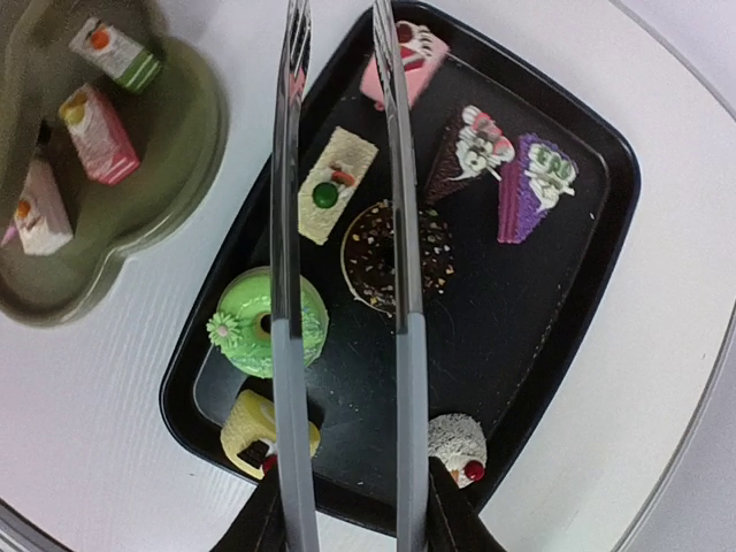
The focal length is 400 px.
Question: To swap the chocolate doughnut at pixel (x=366, y=262) and the green doughnut at pixel (x=245, y=324), which way should someone at the camera slide the green doughnut at pixel (x=245, y=324), left or right?
Answer: right

Question: Rotating the picture 90 degrees counterclockwise, which would sit farther right, the chocolate doughnut at pixel (x=366, y=262) or the pink cake at pixel (x=416, y=52)?
Answer: the chocolate doughnut

Question: Should I advise someone starting from the green doughnut at pixel (x=245, y=324) to search to the left in the image for the pink cake at pixel (x=416, y=52)?
Answer: no

